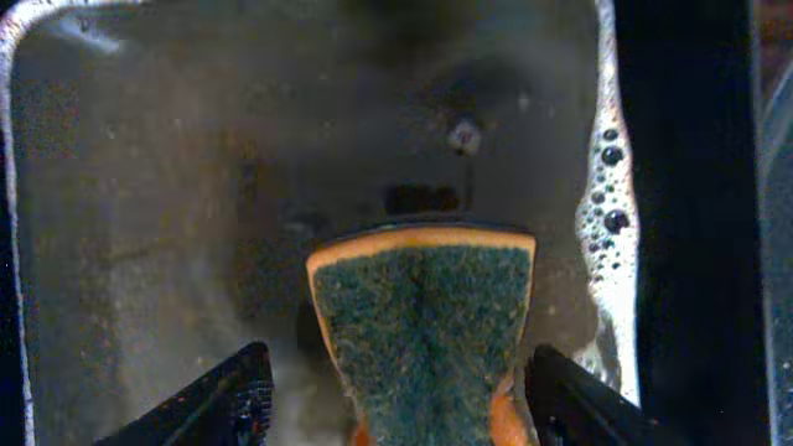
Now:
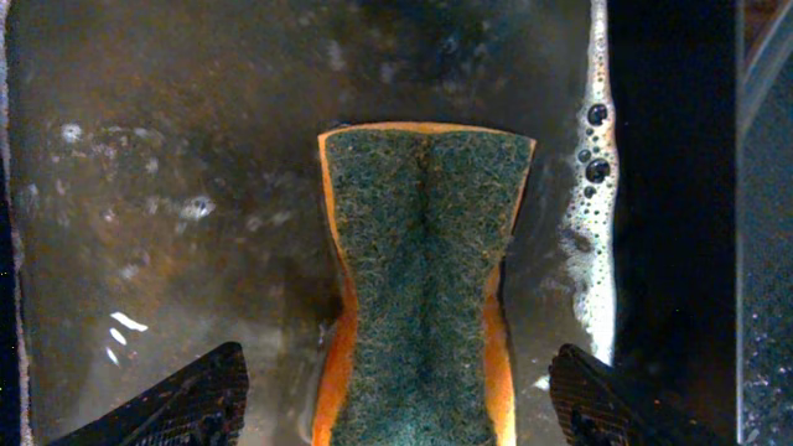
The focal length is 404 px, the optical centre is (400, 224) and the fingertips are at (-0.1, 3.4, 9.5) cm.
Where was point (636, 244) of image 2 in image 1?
[663, 302]
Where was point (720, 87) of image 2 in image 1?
[740, 120]
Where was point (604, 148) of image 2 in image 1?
[621, 197]
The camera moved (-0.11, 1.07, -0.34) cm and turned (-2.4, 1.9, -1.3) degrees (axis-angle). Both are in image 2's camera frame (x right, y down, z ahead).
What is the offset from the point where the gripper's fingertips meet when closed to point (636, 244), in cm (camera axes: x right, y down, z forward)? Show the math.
Same point in image 1: (663, 302)
Lens distortion: small
Without the rotation = (663, 302) rotated by (2.4, -1.9, 1.3) degrees = (641, 289)
Disparity in y = 289 − 244 = 45 px
Pixels from centre = 289 − 224 = 65 px
Depth = (focal length × move down − pixels from centre × move ahead) / disparity = (404 × 1.07 − 65 × (-0.34)) / 45 = (432.28 − (-22.1)) / 45 = 454.38 / 45 = 10.1 cm
Right of the camera = (x − centre x) × depth / focal length = (636 − 400) × 10.1 / 404 = 5.9 cm
Down from the camera = (y − centre y) × depth / focal length = (244 − 224) × 10.1 / 404 = 0.5 cm
Offset = (right, down, depth) − fingertips = (5.9, 0.5, 10.1) − (-0.1, 3.4, 9.5) = (6.0, -2.9, 0.6) cm
Between the fingers? no
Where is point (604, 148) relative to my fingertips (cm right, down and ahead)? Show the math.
Same point in image 1: (621, 197)
Lens distortion: small
Without the rotation = (621, 197) rotated by (2.4, -1.9, 1.3) degrees = (605, 185)
Disparity in y = 185 − 148 = 37 px
Pixels from centre = 185 − 224 = -39 px
Depth = (focal length × move down − pixels from centre × move ahead) / disparity = (404 × 1.07 − (-39) × (-0.34)) / 37 = (432.28 − 13.26) / 37 = 419.02 / 37 = 11.3 cm
Right of the camera = (x − centre x) × depth / focal length = (604 − 400) × 11.3 / 404 = 5.7 cm
Down from the camera = (y − centre y) × depth / focal length = (148 − 224) × 11.3 / 404 = -2.1 cm
Offset = (right, down, depth) − fingertips = (5.7, -2.1, 11.3) − (-0.1, 3.4, 9.5) = (5.8, -5.5, 1.8) cm
Between the fingers? no
